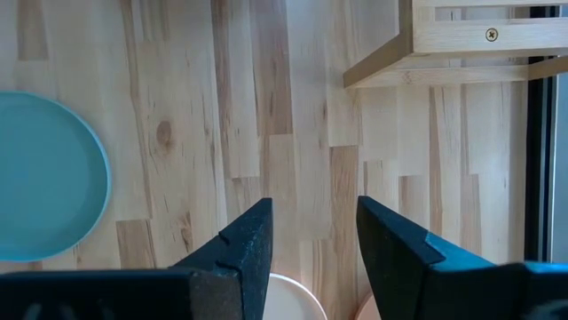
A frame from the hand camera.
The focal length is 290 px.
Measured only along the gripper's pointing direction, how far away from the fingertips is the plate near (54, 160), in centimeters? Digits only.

21.0

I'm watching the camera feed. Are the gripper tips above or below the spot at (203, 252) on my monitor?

above

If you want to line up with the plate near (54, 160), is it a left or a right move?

left

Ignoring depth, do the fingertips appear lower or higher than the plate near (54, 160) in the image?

lower

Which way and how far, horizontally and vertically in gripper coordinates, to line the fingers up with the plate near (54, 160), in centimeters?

left: 28.2, down: 6.0

